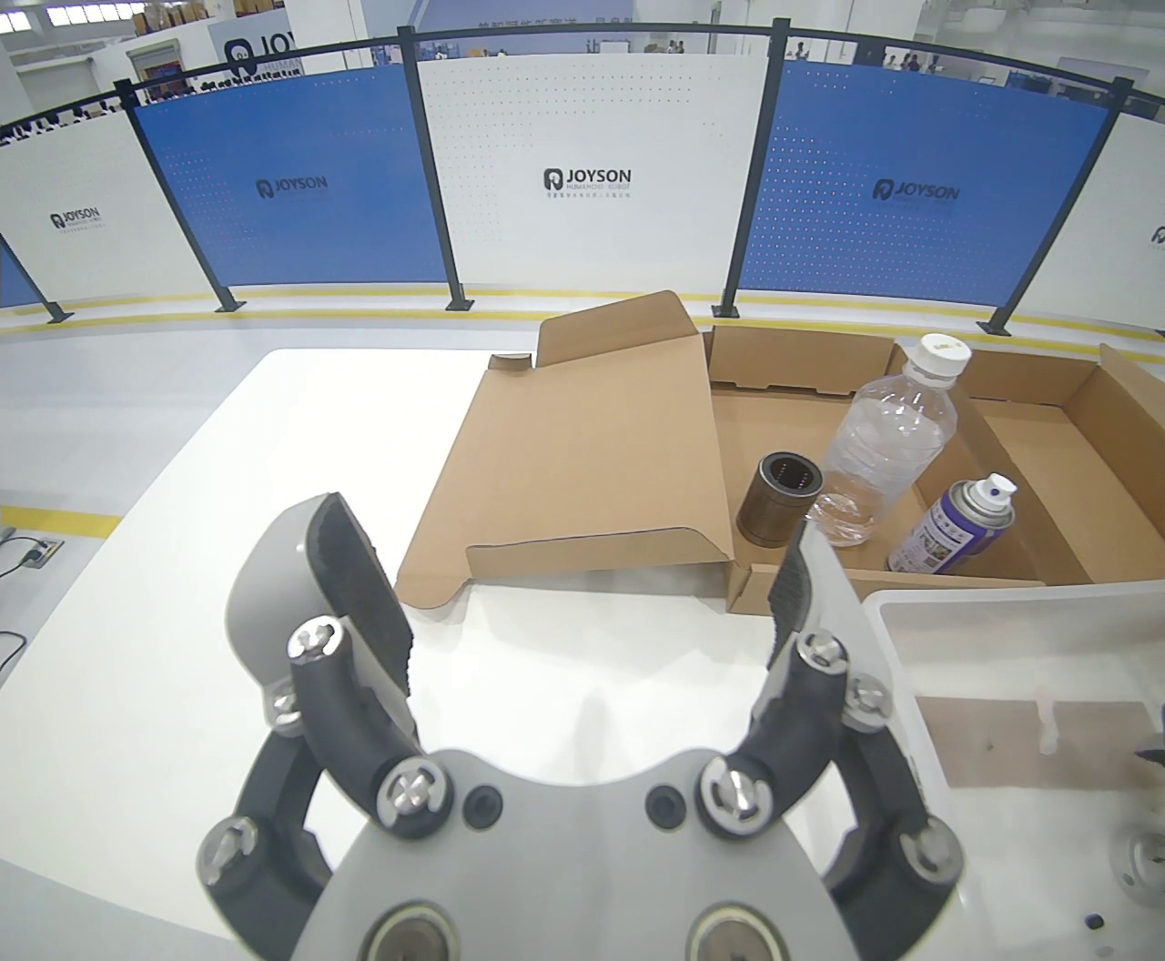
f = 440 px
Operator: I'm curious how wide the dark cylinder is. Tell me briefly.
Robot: I'd put it at 4.7cm.
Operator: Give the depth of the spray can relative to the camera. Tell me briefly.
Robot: Depth: 29.1cm.
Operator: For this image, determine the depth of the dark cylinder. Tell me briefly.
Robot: Roughly 33.5cm.
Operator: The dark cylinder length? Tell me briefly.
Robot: Roughly 8.4cm at its longest.
